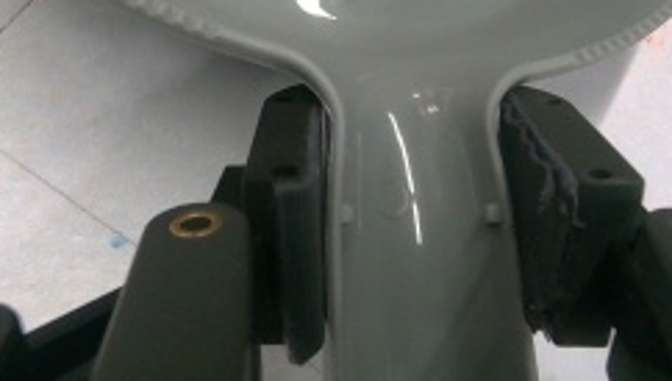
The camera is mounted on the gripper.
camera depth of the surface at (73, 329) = 7.2 centimeters
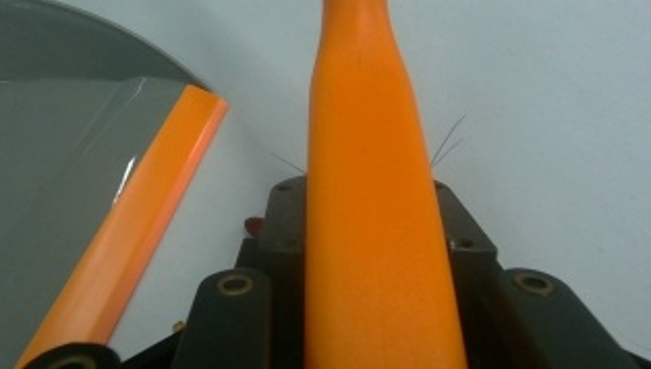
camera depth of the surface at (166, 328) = 13.0 centimeters
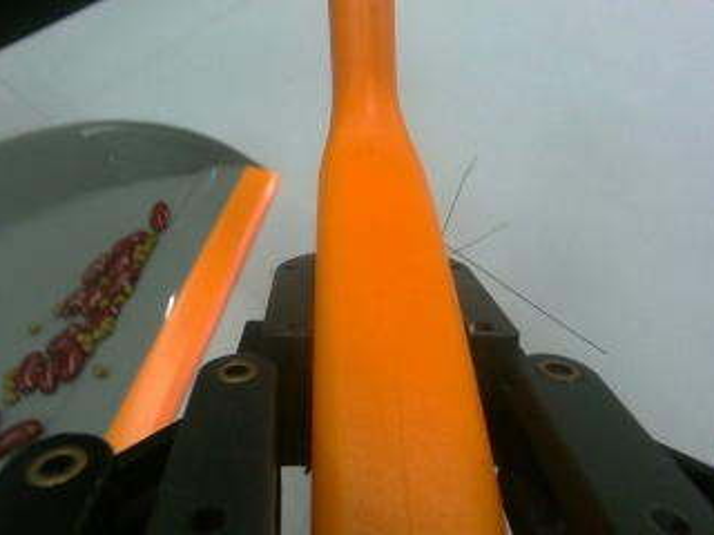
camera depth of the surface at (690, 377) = 15.0 centimeters
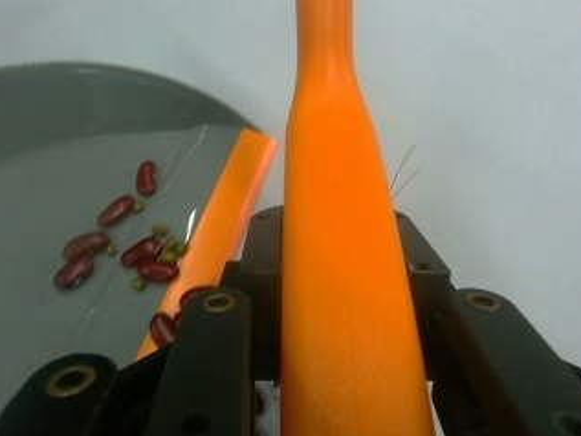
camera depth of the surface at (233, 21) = 23.7 centimeters
